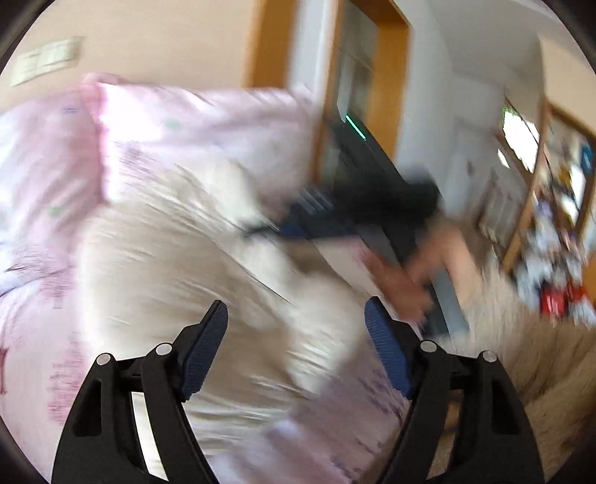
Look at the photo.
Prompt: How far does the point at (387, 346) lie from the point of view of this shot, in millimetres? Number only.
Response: 82

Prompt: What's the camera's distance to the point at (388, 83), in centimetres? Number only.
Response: 134.1

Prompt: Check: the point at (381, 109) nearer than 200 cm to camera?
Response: yes

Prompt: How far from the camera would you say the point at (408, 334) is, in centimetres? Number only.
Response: 7.9

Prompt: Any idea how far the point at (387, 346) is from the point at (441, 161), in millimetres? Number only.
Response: 3536

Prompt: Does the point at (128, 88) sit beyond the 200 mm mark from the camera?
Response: yes

